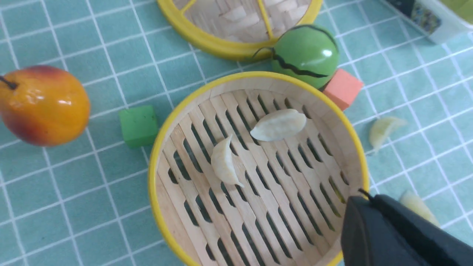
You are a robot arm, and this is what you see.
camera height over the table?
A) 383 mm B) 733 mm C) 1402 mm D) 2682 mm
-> A)
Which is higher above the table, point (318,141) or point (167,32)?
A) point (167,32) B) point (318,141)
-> B)
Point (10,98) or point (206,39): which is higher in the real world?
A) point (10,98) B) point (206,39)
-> A)
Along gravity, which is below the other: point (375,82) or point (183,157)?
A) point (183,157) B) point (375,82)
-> B)
